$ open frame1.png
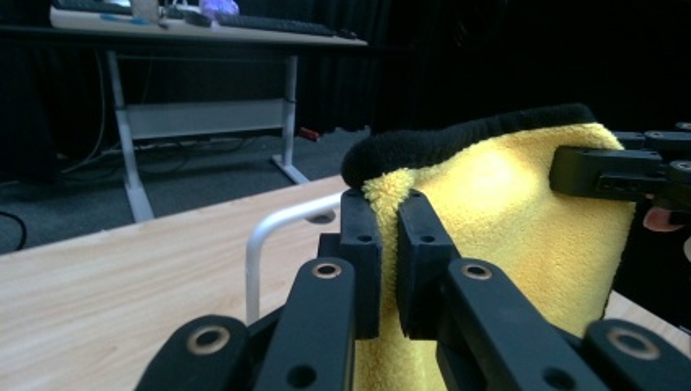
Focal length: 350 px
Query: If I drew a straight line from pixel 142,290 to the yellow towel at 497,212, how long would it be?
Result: The distance is about 0.36 m.
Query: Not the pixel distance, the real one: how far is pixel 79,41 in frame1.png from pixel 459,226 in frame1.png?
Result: approx 1.01 m
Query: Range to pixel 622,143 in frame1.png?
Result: Maybe 0.18 m.
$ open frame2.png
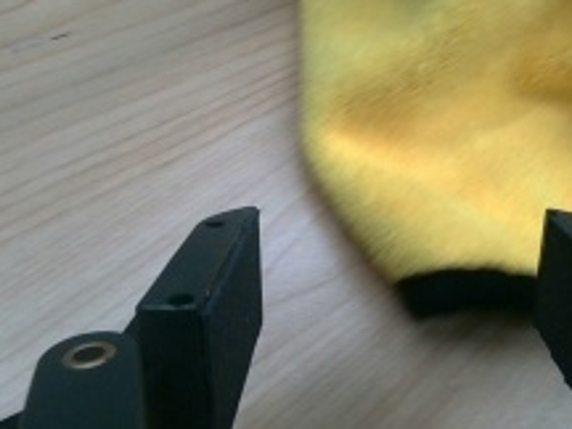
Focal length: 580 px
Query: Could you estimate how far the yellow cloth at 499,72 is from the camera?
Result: It's roughly 0.16 m from the lens.
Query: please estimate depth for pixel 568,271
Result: It's 0.08 m away.
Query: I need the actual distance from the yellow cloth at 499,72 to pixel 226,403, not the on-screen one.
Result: Just about 0.13 m.
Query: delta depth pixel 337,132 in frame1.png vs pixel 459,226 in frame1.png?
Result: 2.39 m farther.
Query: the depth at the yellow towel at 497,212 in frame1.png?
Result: Somewhere near 0.14 m.
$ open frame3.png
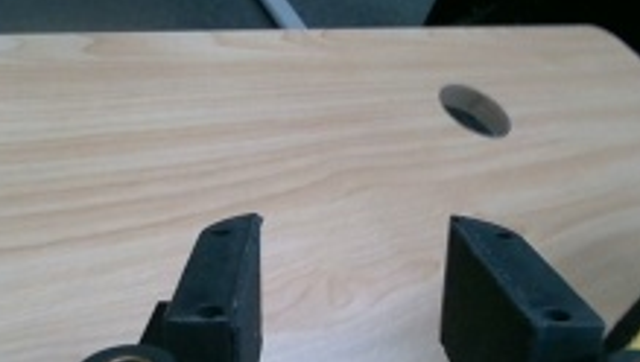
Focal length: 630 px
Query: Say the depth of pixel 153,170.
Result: Approximately 0.27 m.
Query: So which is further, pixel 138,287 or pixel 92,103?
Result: It would be pixel 92,103.
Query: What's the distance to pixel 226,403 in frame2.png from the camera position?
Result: Estimated at 0.08 m.
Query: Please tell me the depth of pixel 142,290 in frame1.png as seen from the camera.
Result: Close to 0.36 m.
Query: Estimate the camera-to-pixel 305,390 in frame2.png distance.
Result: Close to 0.12 m.
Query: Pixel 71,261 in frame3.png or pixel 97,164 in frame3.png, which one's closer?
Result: It's pixel 71,261 in frame3.png.
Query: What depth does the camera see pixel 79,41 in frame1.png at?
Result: 0.81 m, roughly.
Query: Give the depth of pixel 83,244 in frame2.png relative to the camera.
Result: The camera is 0.14 m from pixel 83,244 in frame2.png.
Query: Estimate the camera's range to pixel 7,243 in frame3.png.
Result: Close to 0.22 m.
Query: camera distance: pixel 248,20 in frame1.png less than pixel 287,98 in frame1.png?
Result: Yes.
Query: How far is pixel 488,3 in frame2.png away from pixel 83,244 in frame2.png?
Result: About 0.12 m apart.
